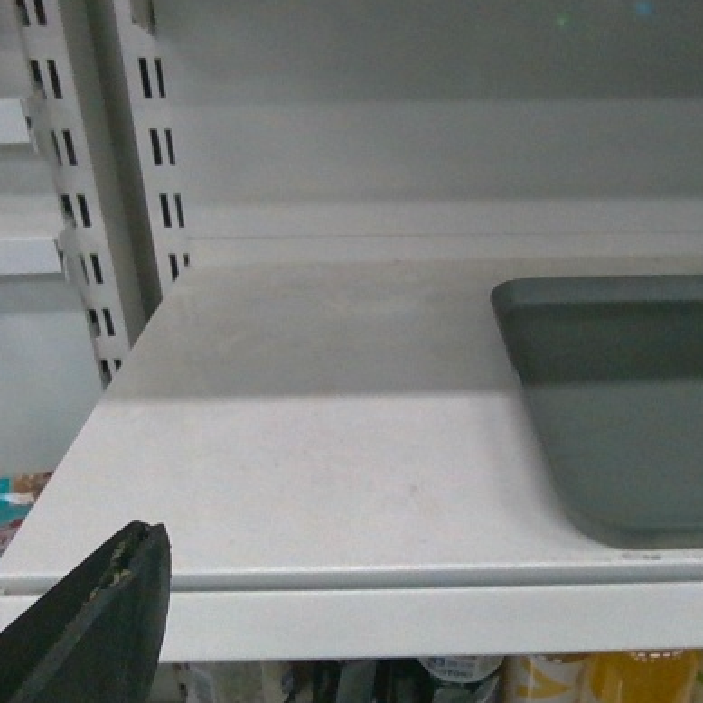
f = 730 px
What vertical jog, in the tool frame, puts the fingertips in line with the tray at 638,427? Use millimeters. Down by 143 mm.
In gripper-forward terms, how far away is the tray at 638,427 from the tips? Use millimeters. 229 mm.
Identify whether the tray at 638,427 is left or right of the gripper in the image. right
